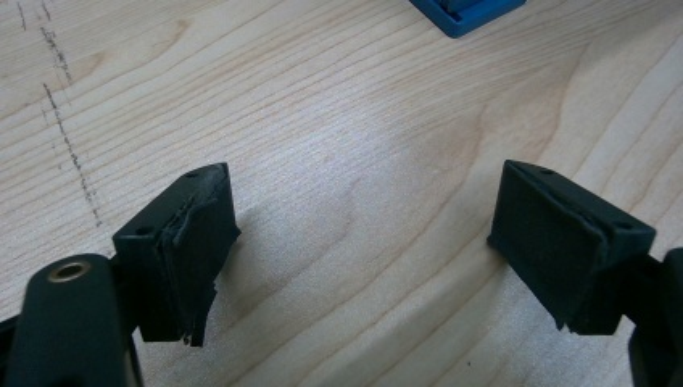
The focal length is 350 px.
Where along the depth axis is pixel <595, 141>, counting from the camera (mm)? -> 116 mm
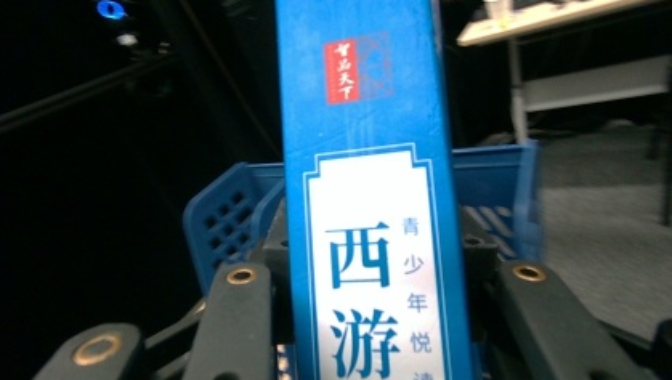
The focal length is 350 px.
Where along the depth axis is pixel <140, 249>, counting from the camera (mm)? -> 1310 mm
